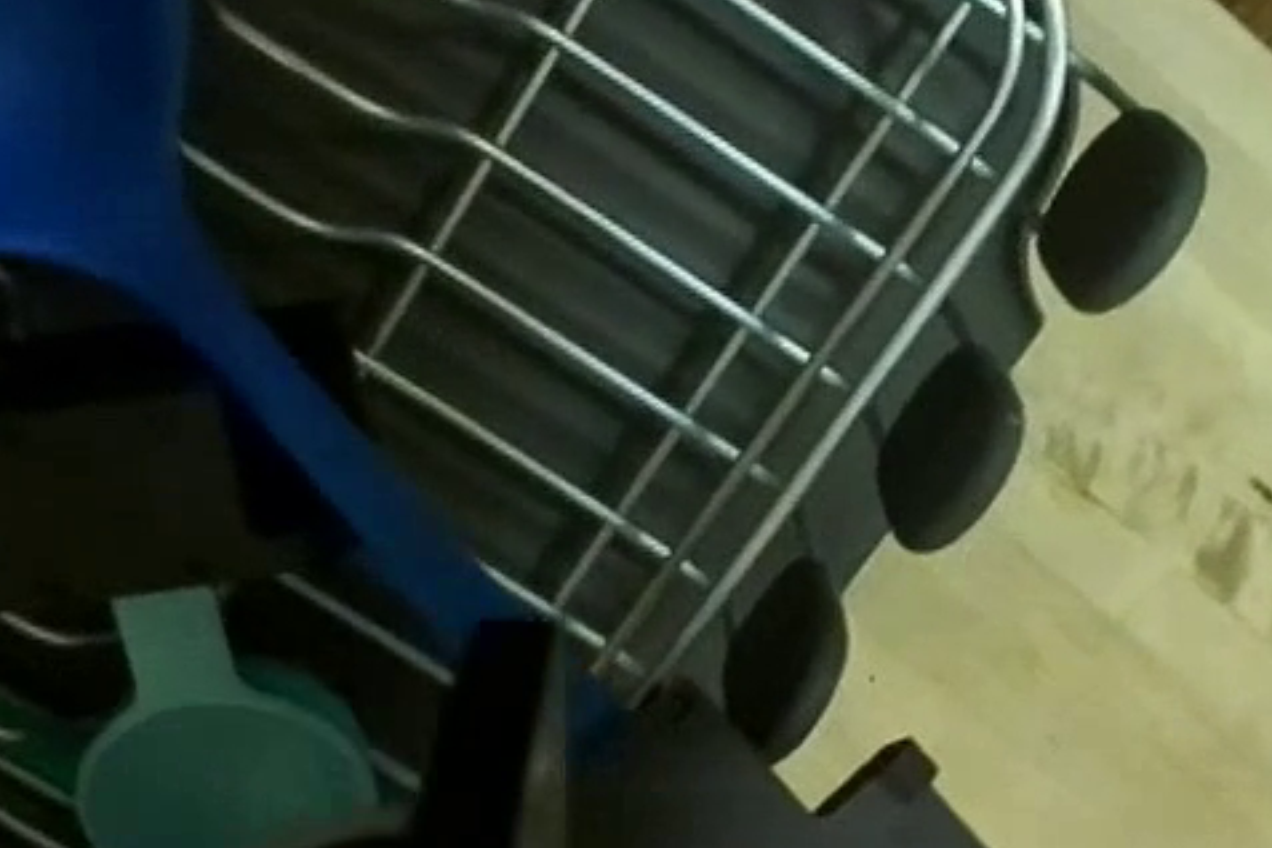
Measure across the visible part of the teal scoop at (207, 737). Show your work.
Real size: about 6.5 cm
Edge pixels: (75, 810), (311, 680)
Apparent size = sqrt((311 - 75)^2 + (810 - 680)^2) = 269 px
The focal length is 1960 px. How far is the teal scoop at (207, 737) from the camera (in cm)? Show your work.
Distance from the camera = focal length * real size / apparent size = 1960 * 6.5 / 269 = 47.4 cm
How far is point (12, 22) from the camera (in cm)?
38.3
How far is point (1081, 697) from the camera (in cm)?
55.1
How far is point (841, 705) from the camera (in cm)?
55.5
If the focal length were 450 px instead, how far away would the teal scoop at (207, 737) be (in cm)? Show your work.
Distance from the camera = focal length * real size / apparent size = 450 * 6.5 / 269 = 10.9 cm
